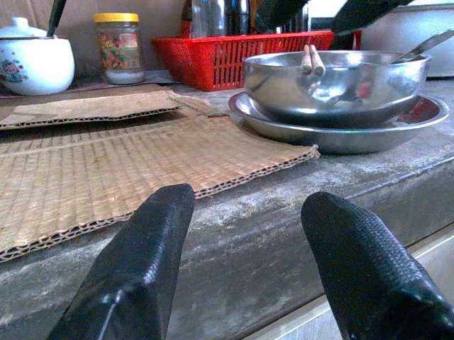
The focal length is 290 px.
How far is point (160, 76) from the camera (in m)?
0.569
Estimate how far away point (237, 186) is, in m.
0.177
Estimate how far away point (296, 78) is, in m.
0.188
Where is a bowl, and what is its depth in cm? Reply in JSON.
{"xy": [360, 85], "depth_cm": 18.1}
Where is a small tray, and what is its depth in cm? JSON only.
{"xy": [430, 110], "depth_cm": 23.5}
